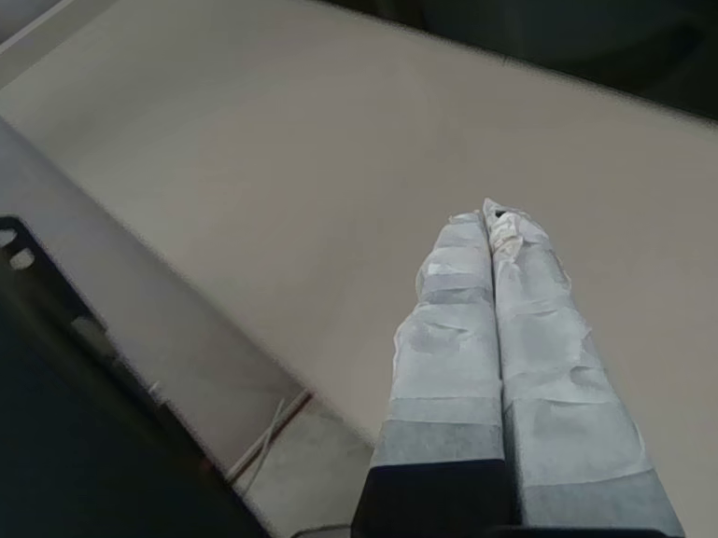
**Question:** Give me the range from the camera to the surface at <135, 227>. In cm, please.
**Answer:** 48

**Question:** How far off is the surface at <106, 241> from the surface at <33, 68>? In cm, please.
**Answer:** 26

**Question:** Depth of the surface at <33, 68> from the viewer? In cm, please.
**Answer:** 70

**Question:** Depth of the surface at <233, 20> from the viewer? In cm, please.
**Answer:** 60

